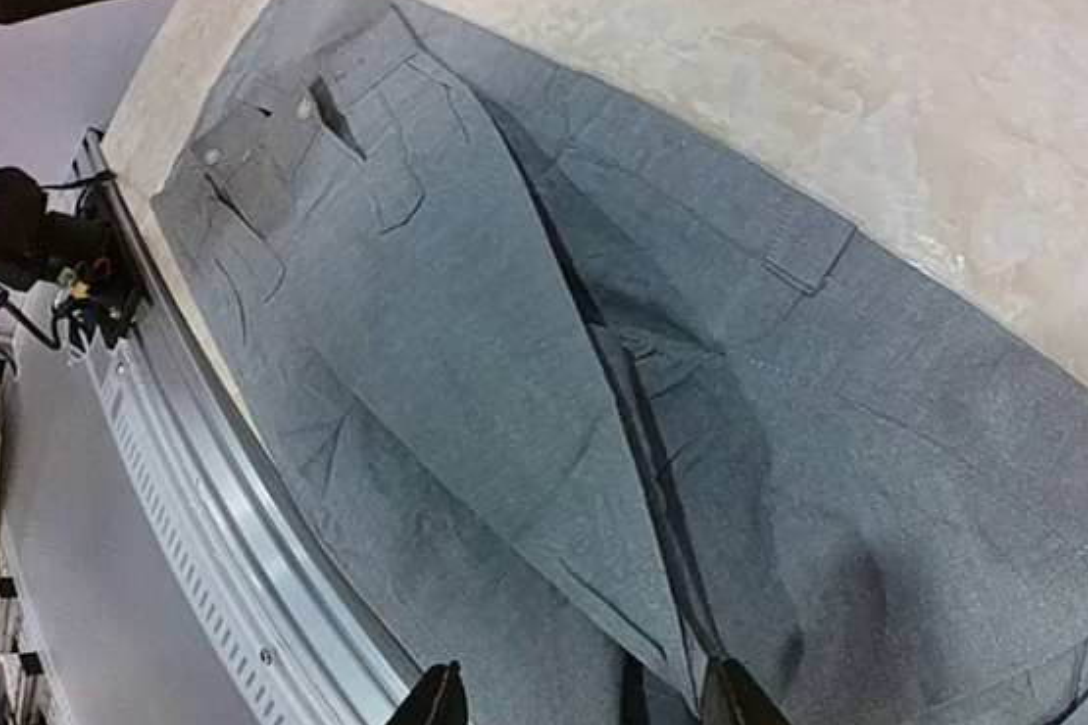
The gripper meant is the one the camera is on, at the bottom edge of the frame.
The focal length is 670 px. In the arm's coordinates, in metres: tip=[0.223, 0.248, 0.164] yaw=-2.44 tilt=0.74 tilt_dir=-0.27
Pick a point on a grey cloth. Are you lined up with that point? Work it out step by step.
Grey cloth: pixel (604, 406)
Where the gripper would land if it went straight down: (768, 557)
Error right in the picture: about -0.055 m
Error up in the picture: about 0.056 m
Picture right, in the arm's axes = (cos(yaw), sin(yaw)) = (cos(-2.44), sin(-2.44)) = (-0.764, -0.645)
Picture up, in the arm's axes = (-sin(yaw), cos(yaw)) = (0.645, -0.764)
Move = error right * picture right + error up * picture up = -0.055 * (-0.764, -0.645) + 0.056 * (0.645, -0.764) = (0.078, -0.007) m
Target = tip + move = (0.223, 0.248) + (0.078, -0.007) = (0.301, 0.241) m
Length of the move = sqrt(0.078^2 + (-0.007)^2) = 0.078 m
Lined up (within 0.02 m)? 0.078 >= 0.02, so no
